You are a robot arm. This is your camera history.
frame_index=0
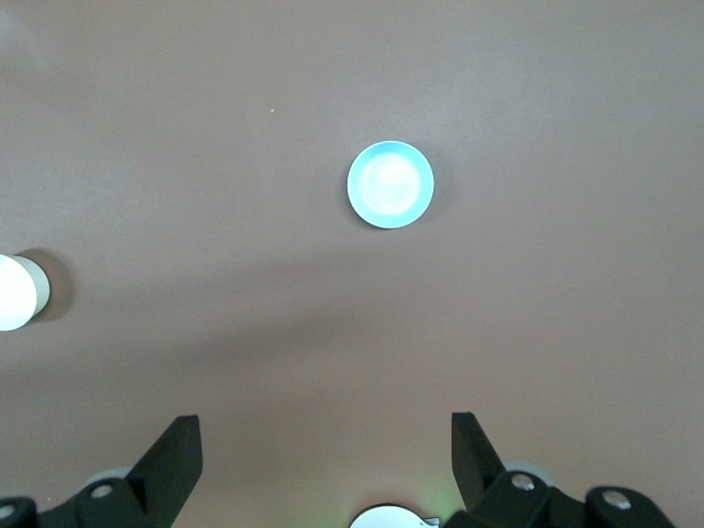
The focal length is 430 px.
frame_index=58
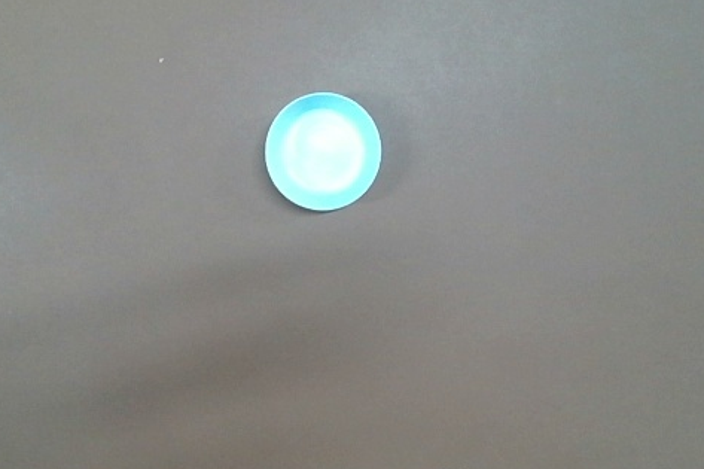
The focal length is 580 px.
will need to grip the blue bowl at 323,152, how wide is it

12.3 centimeters

